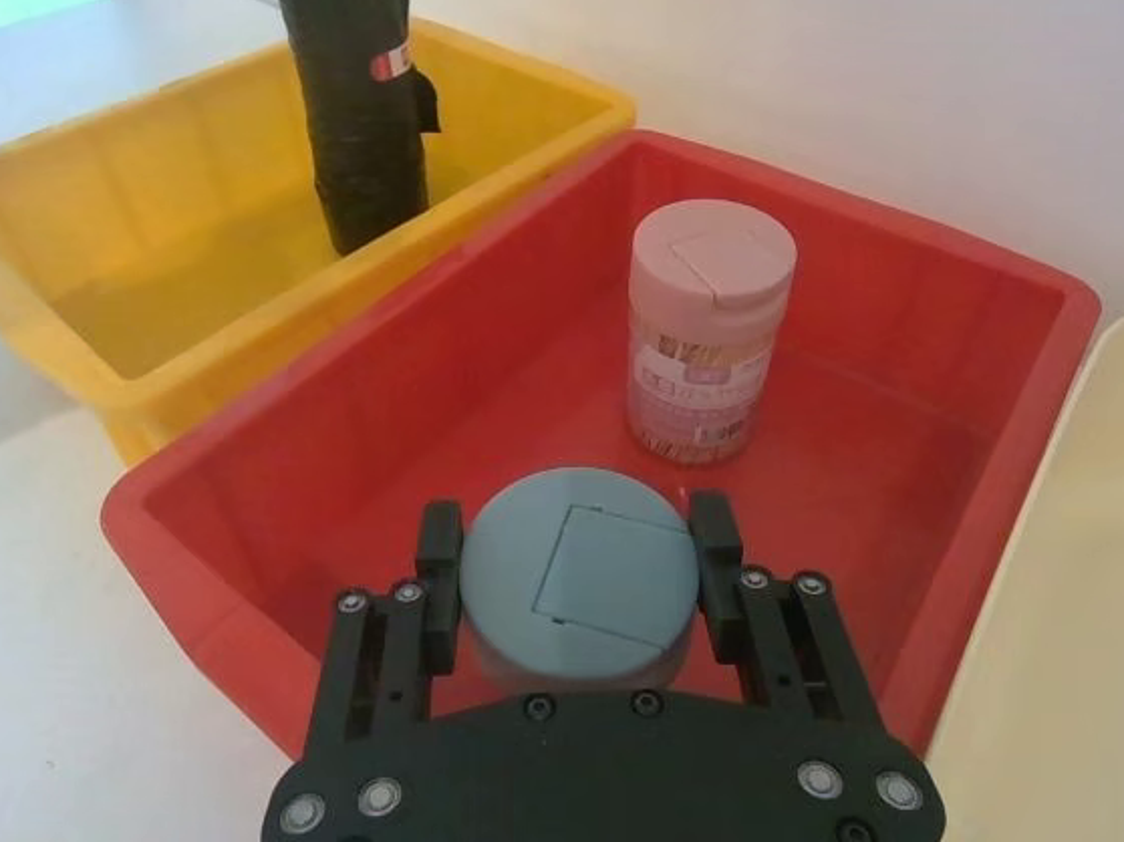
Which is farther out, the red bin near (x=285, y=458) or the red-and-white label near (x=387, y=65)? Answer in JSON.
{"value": "red-and-white label"}
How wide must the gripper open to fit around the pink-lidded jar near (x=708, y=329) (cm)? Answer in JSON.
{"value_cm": 4.6}
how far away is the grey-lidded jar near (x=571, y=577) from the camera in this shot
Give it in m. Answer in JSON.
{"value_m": 0.161}
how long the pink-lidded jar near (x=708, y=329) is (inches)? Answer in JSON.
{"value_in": 3.5}
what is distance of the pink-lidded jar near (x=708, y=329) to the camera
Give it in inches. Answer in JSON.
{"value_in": 9.2}
